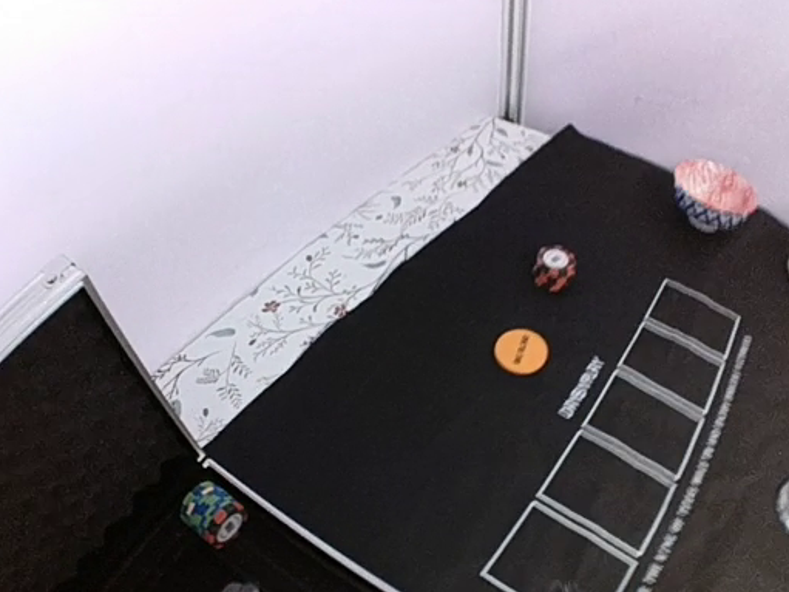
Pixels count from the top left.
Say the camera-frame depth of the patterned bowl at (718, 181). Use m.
0.59 m.
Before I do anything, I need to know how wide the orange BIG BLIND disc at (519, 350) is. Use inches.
2 in.
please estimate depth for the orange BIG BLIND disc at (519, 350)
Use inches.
19 in.
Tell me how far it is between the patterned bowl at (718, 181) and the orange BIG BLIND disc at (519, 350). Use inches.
16 in.
